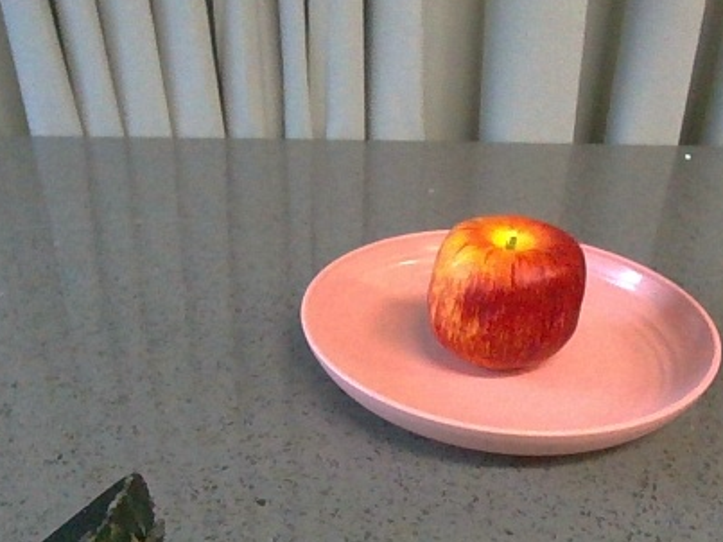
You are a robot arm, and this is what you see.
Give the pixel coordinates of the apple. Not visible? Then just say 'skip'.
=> (506, 291)
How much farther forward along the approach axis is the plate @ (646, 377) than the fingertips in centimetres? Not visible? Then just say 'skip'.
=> Around 19.8 cm
